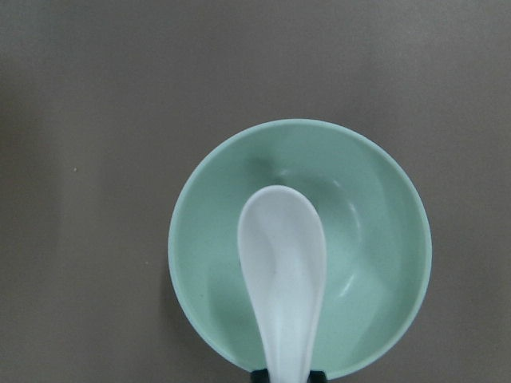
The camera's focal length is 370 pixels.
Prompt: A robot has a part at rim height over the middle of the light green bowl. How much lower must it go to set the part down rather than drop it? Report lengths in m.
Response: ~0.049 m

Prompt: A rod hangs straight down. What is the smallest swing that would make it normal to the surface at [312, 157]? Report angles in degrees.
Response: ~64 deg

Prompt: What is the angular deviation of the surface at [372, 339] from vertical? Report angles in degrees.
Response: ~12 deg

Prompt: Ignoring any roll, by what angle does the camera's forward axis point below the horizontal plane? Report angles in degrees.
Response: ~83 deg

